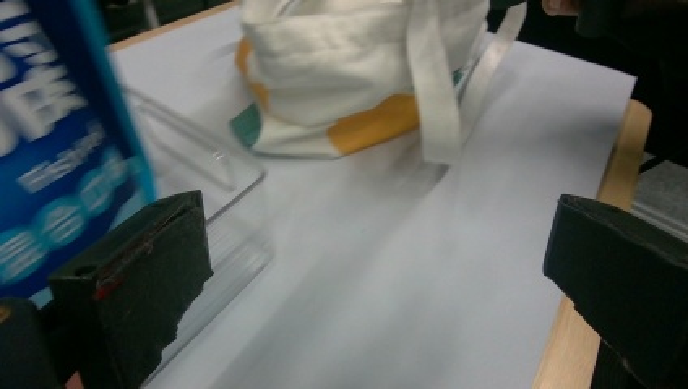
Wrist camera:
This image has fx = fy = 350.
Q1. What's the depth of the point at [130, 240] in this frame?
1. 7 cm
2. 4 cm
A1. 1

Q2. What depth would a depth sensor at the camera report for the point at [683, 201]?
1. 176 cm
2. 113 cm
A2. 2

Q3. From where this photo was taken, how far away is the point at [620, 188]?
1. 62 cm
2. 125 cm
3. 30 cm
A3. 3

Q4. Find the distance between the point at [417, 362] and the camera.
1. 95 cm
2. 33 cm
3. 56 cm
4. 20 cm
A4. 4

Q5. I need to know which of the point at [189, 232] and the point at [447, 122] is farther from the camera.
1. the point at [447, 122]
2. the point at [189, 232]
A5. 1

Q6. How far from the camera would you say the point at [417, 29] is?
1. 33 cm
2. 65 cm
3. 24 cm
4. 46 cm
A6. 3

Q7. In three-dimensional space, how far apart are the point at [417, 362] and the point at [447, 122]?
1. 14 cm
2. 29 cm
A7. 1

